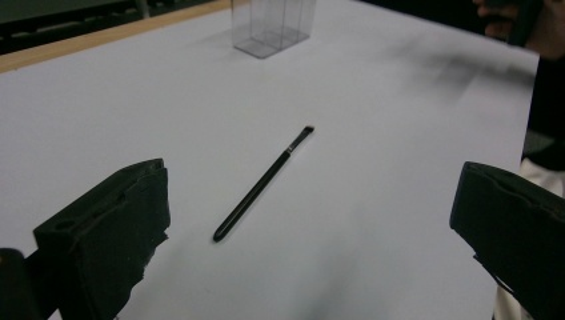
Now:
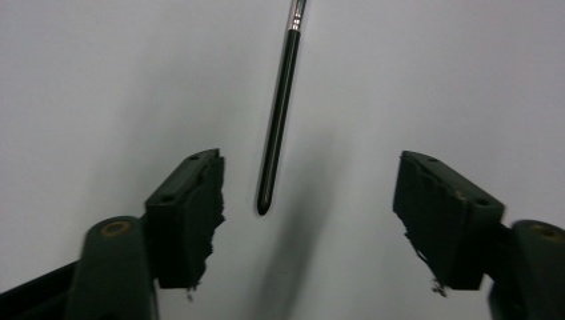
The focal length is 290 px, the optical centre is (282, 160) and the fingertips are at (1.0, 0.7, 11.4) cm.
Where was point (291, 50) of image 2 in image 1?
[279, 161]
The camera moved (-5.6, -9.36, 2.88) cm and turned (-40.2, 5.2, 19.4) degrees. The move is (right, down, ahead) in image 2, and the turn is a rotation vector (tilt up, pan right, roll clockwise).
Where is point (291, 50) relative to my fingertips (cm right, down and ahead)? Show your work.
In image 1: (279, 161)
Lens distortion: small
With the camera's turn undone = (279, 161) rotated by (40.2, -5.2, -19.4) degrees = (205, -72)
Disparity in y = -72 - 50 = -122 px
Pixels from centre = -72 - 160 = -232 px
Depth = (focal length * move down - pixels from centre * move ahead) / disparity = (290 * (-9.36) - (-232) * 2.88) / (-122) = (-2714.4 - (-668.16)) / (-122) = -2046.24 / (-122) = 16.8 cm
Right of the camera = (x - centre x) * depth / focal length = (291 - 282) * 16.8 / 290 = 0.5 cm
Down from the camera = (y - centre y) * depth / focal length = (50 - 160) * 16.8 / 290 = -6.4 cm
Offset = (right, down, depth) - fingertips = (0.5, -6.4, 16.8) - (1.0, 0.7, 11.4) = (-0.5, -7.1, 5.4) cm
Between the fingers? no
